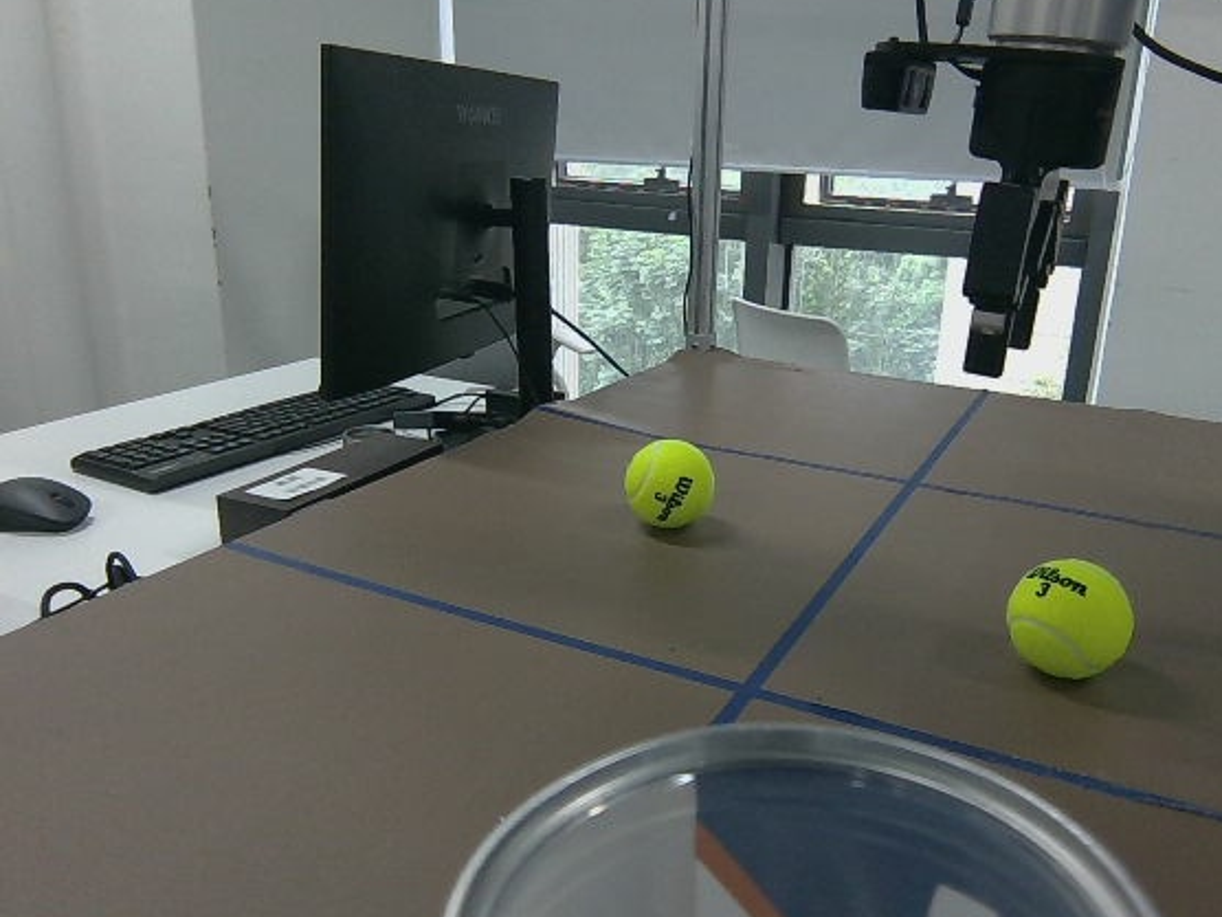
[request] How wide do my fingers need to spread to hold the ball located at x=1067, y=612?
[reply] The true width of the ball located at x=1067, y=612 is 68 millimetres.
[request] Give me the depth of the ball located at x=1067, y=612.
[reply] Relative to the camera, the ball located at x=1067, y=612 sits at a depth of 566 millimetres.
